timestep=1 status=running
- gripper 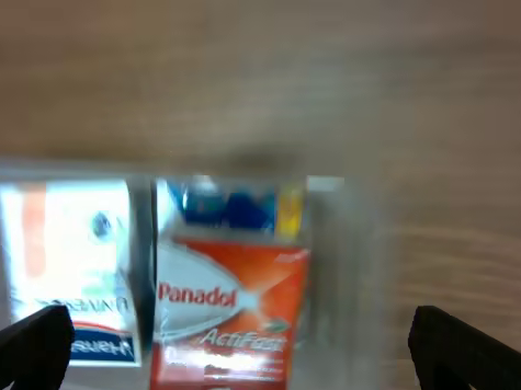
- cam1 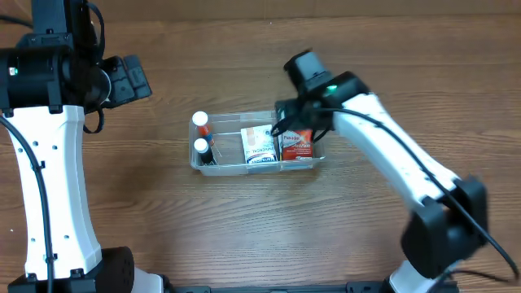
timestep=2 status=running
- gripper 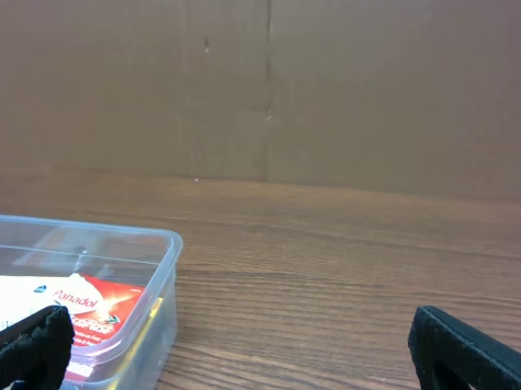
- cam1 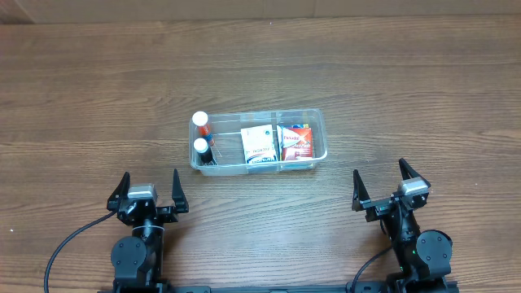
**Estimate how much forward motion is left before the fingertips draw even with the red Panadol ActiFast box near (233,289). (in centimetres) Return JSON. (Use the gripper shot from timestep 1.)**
{"answer_cm": 6.4}

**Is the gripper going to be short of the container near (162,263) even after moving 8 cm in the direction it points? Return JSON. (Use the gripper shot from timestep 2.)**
{"answer": true}

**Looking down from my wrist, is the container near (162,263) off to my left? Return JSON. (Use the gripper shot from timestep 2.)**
{"answer": true}

